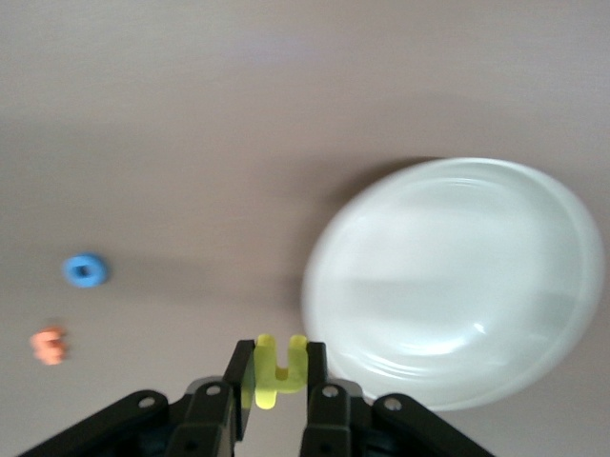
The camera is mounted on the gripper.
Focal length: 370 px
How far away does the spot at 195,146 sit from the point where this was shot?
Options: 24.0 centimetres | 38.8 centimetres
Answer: 24.0 centimetres
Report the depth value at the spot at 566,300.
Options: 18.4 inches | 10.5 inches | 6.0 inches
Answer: 10.5 inches
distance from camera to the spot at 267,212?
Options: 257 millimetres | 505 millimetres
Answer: 257 millimetres
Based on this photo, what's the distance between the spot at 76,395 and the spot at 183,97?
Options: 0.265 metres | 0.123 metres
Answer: 0.265 metres
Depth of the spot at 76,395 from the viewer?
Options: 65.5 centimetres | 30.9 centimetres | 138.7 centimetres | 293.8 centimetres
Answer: 30.9 centimetres
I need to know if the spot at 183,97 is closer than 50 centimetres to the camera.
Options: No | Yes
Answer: Yes
